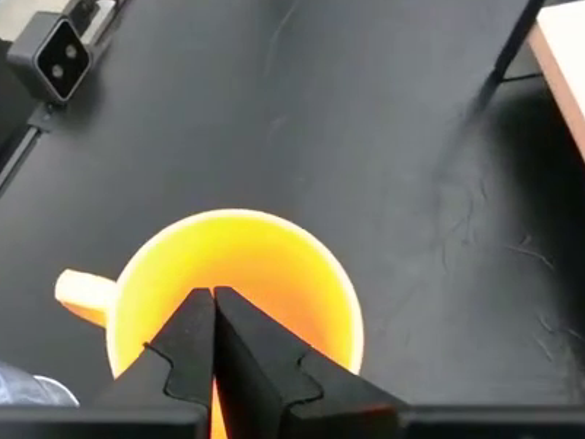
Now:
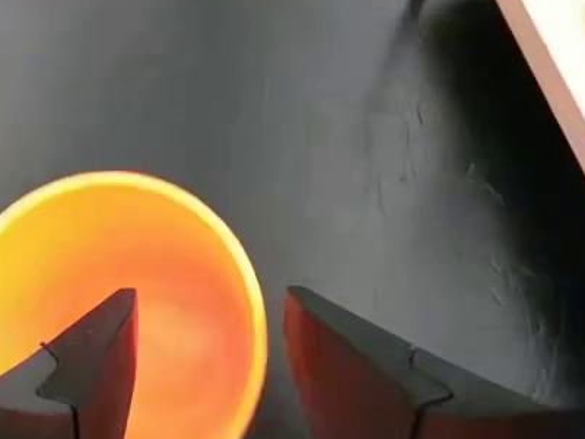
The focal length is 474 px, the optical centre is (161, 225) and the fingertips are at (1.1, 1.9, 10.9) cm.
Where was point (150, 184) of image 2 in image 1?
[283, 223]
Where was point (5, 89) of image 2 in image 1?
[120, 131]
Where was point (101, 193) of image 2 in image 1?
[241, 224]
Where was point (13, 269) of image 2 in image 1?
[159, 274]
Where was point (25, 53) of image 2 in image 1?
[139, 103]
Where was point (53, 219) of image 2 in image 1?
[199, 240]
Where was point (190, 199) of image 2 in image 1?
[312, 238]
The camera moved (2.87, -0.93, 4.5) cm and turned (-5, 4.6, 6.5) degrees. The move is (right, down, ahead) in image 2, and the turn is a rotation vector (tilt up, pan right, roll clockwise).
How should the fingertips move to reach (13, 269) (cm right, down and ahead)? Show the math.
Same point in image 1: (159, 274)
Lens distortion: small
Corrected for the turn = (159, 274) rotated by (5, -4.6, -6.5) degrees = (124, 235)
Shift in x = 124 - 13 = 111 px
Pixels from centre = 124 - 161 = -37 px
Depth = (focal length * move right - pixels from centre * move ahead) / shift = (474 * 2.87 - (-37) * 4.5) / 111 = (1360.38 - (-166.5)) / 111 = 1526.88 / 111 = 13.8 cm
Right of the camera = (x - centre x) * depth / focal length = (13 - 161) * 13.8 / 474 = -4.3 cm
Down from the camera = (y - centre y) * depth / focal length = (269 - 225) * 13.8 / 474 = 1.3 cm
Offset = (right, down, depth) - fingertips = (-4.3, 1.3, 13.8) - (1.1, 1.9, 10.9) = (-5.4, -0.6, 2.9) cm
Between the fingers? no
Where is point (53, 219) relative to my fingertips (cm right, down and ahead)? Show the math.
Same point in image 1: (199, 240)
Lens distortion: small
Corrected for the turn = (199, 240) rotated by (5, -4.6, -6.5) degrees = (160, 196)
Shift in x = 160 - 53 = 107 px
Pixels from centre = 160 - 161 = -1 px
Depth = (focal length * move right - pixels from centre * move ahead) / shift = (474 * 2.87 - (-1) * 4.5) / 107 = (1360.38 - (-4.5)) / 107 = 1364.88 / 107 = 12.8 cm
Right of the camera = (x - centre x) * depth / focal length = (53 - 161) * 12.8 / 474 = -2.9 cm
Down from the camera = (y - centre y) * depth / focal length = (219 - 225) * 12.8 / 474 = -0.2 cm
Offset = (right, down, depth) - fingertips = (-2.9, -0.2, 12.8) - (1.1, 1.9, 10.9) = (-4.0, -2.1, 1.9) cm
Between the fingers? no
